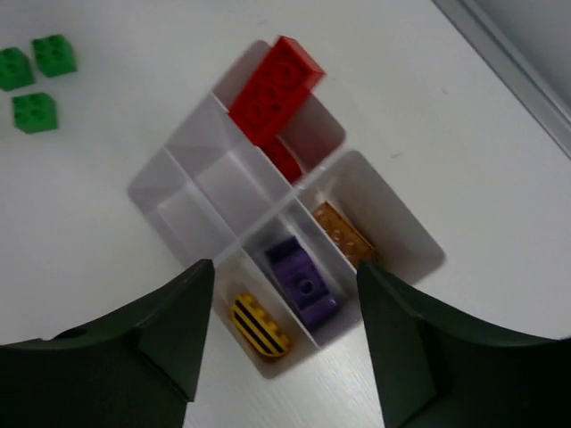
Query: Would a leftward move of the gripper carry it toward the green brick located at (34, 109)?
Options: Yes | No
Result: Yes
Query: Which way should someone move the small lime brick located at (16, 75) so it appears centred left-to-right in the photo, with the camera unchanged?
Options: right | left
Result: right
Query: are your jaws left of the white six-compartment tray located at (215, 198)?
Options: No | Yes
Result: No
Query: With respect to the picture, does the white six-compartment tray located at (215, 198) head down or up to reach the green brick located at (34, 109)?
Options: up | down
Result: up
